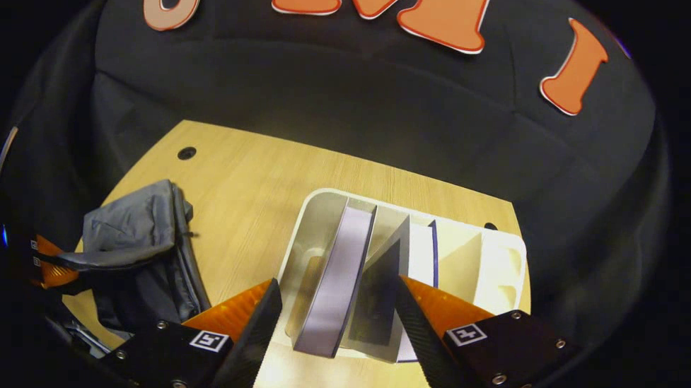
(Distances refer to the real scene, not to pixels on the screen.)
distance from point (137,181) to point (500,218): 1.011 m.
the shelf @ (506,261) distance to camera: 0.261 m.
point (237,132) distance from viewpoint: 0.582 m.
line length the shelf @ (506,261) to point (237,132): 0.712 m.
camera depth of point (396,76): 0.355 m.
